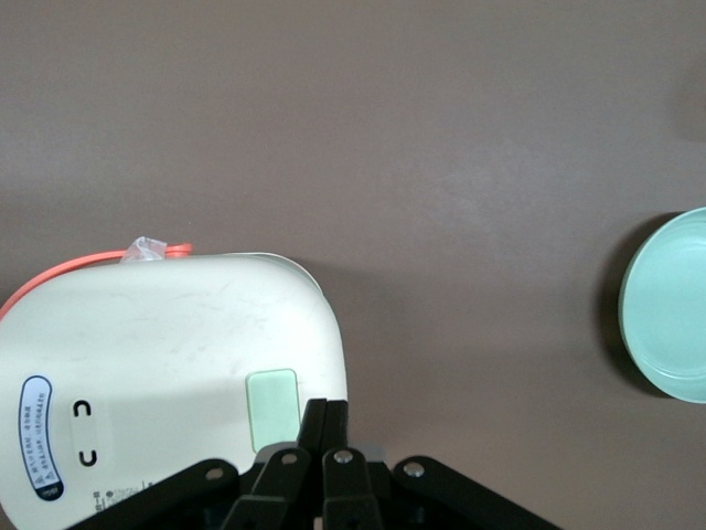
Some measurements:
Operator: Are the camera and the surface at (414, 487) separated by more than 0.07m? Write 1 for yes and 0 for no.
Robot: 1
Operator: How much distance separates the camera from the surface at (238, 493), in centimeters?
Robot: 10.2cm
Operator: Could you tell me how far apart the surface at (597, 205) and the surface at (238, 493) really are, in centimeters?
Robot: 43.8cm
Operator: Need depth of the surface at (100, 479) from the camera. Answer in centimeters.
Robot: 21.1cm
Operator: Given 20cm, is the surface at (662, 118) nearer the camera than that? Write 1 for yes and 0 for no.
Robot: 0
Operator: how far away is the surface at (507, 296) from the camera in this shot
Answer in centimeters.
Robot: 42.3cm
